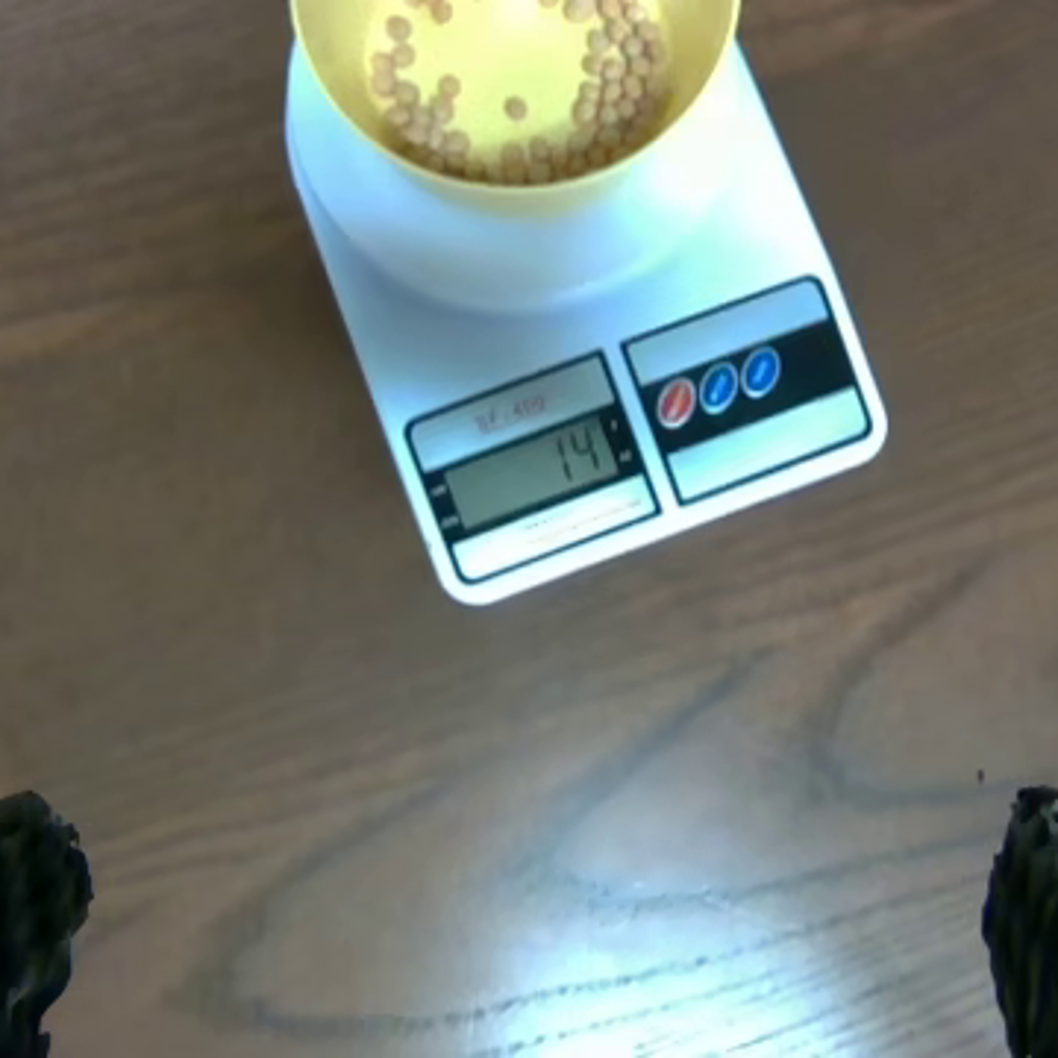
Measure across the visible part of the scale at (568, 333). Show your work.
Physical span ≈ 15.1 cm
Edges: (353, 340), (796, 182)
Span in pixels = √((796 − 353)² + (340 − 182)²) = 470 px
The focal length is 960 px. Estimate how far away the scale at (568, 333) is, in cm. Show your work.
Distance = focal length × physical span ÷ span in pixels = 960 × 15.1 ÷ 470 = 30.8 cm
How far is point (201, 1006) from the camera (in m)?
0.31
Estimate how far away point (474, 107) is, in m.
0.29
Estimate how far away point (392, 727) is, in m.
0.31
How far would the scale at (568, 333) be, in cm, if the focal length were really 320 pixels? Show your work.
Distance = focal length × physical span ÷ span in pixels = 320 × 15.1 ÷ 470 = 10.3 cm
